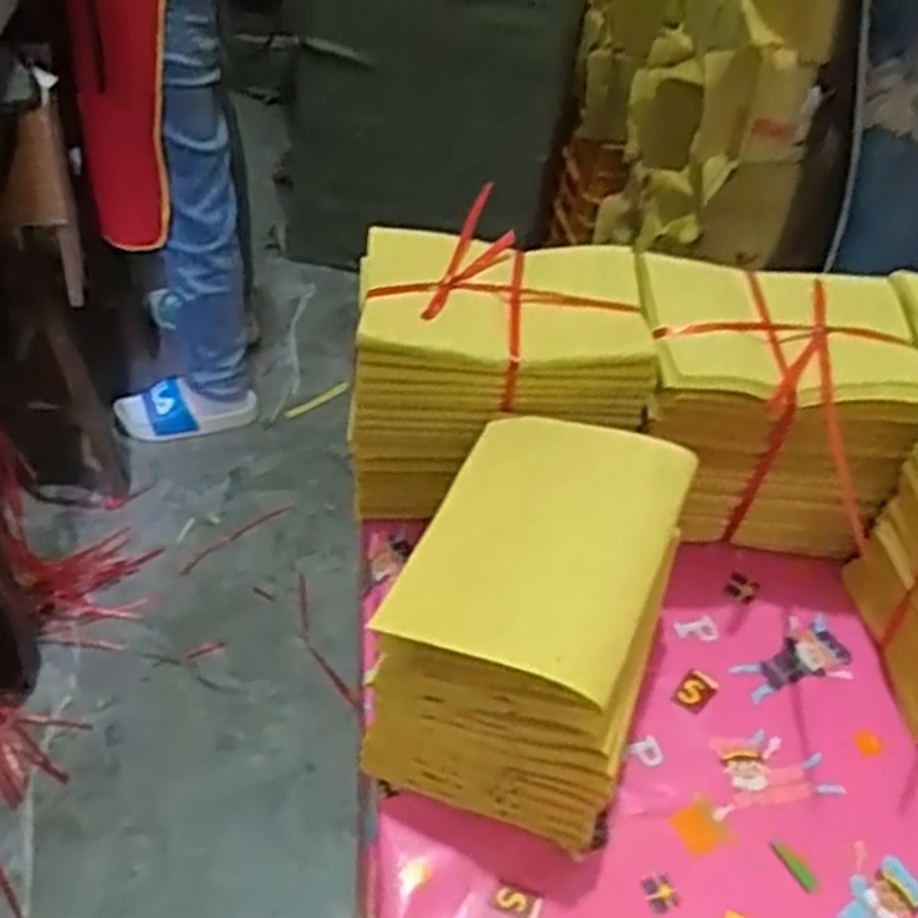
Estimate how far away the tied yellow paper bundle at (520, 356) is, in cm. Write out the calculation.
Edge pixels: (422, 230), (422, 520)
Physical span: about 17.7 cm
Span in the image = 520 - 230 = 290 px
Focal length: about 970 px
Distance = focal length * physical span / span in the image = 970 * 17.7 / 290 = 59.2 cm
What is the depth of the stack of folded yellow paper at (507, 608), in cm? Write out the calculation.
Edge pixels: (566, 422), (465, 811)
Physical span: about 20.5 cm
Span in the image = sqrt((566 - 465)^2 + (811 - 422)^2) = 402 px
Distance = focal length * physical span / span in the image = 970 * 20.5 / 402 = 49.5 cm
